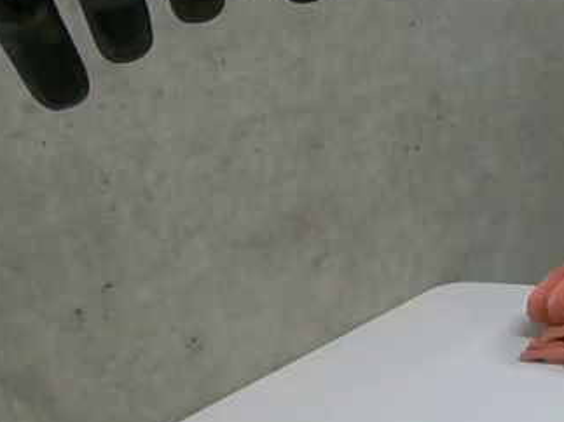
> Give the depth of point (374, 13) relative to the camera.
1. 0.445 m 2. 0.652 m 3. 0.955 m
3.
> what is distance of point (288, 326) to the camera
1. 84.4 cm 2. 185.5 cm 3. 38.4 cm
1.
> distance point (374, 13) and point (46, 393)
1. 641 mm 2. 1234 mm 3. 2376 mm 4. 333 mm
1.
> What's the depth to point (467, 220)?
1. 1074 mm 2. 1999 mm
1.
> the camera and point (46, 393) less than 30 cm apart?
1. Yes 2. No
2.
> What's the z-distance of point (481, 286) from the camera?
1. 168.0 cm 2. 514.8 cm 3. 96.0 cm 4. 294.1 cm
3.
